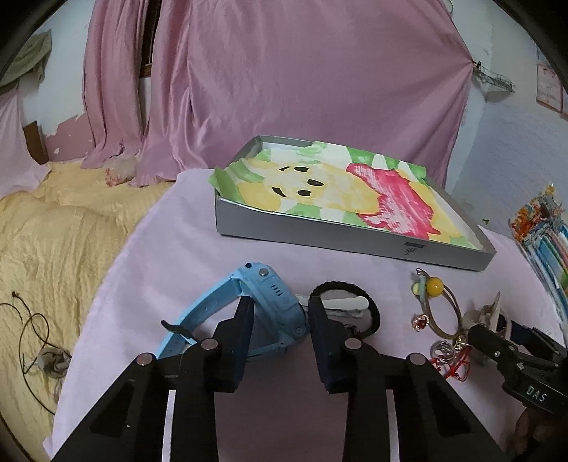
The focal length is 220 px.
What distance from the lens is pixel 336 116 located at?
0.812 meters

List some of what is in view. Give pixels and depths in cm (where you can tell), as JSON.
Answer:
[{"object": "pink-covered bench", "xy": [199, 249], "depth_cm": 17.6}, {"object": "blue watch", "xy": [270, 306], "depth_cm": 10.8}, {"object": "black hair tie", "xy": [372, 308]}]

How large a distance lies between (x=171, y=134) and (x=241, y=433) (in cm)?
92.2

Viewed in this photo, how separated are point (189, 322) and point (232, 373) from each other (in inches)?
2.56

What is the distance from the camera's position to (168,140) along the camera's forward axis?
2.410ft

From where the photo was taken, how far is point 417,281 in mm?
181

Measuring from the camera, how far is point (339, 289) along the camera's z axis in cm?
16.4

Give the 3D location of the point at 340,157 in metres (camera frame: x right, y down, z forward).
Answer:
(0.104, -0.157, 0.351)

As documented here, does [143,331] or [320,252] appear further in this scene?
[320,252]

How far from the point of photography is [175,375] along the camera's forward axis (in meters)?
0.064

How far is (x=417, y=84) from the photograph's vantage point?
656mm

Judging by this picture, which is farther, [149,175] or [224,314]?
[149,175]

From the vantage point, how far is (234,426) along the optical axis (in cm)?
8.6

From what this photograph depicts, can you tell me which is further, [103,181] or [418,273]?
[103,181]

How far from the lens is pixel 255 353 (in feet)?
0.329

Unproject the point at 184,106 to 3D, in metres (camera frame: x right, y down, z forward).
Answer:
(-0.383, -0.566, 0.677)

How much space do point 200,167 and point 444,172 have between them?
1.232 m

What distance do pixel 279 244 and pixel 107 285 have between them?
0.502 feet
